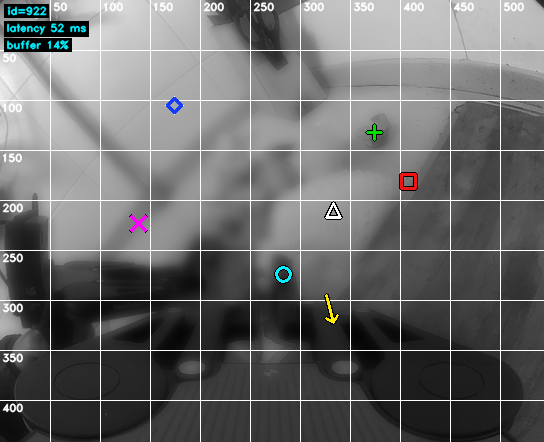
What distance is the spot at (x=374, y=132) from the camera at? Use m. Approx. 0.234 metres
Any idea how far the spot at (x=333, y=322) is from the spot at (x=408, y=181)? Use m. Approx. 0.166 metres
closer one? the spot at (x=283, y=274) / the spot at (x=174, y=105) The spot at (x=283, y=274)
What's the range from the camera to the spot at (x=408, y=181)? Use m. Approx. 0.198 metres
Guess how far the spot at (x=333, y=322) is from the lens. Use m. Approx. 0.081 metres
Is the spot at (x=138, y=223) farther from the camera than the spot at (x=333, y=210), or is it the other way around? The spot at (x=138, y=223)
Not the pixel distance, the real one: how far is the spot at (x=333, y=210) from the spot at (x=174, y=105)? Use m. Approx. 0.432 metres
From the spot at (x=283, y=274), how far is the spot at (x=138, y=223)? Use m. Approx. 0.443 metres
